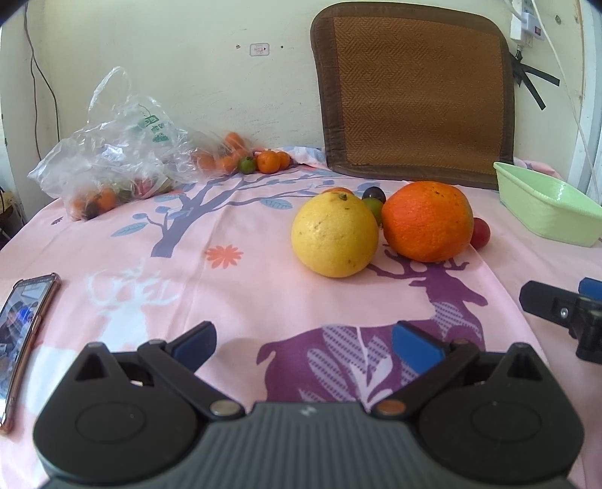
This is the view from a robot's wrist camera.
The yellow lemon measures 5.9 cm across.
Out of the big orange at column 427, row 218 and the light green basket, closest to the camera is the big orange.
Of the red cherry tomato at column 481, row 233 and the yellow lemon, nearest the camera position is the yellow lemon.
The pink cloth at column 160, row 265 has a depth from the camera of 21.7 cm.
